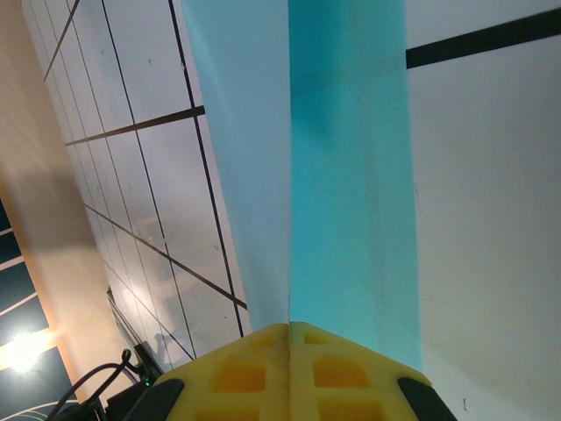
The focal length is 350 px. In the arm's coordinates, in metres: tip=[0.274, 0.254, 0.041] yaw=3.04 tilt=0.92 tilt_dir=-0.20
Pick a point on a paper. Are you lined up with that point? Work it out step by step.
Paper: pixel (351, 175)
Where the gripper would land if it went straight down: (359, 300)
Offset right in the image ~ -0.005 m
Offset up in the image ~ 0.040 m
Image right, in the arm's axes = (cos(yaw), sin(yaw)) = (cos(3.04), sin(3.04)) = (-0.995, 0.101)
Image up, in the arm's axes = (-sin(yaw), cos(yaw)) = (-0.101, -0.995)
Move = offset right * image right + offset up * image up = -0.005 * (-0.995, 0.101) + 0.040 * (-0.101, -0.995) = (0.001, -0.040) m
Target = tip + move = (0.274, 0.254) + (0.001, -0.040) = (0.275, 0.214) m
Length of the move = sqrt(0.001**2 + (-0.040)**2) = 0.040 m
Lined up (within 0.02 m)? 0.040 >= 0.02, so no
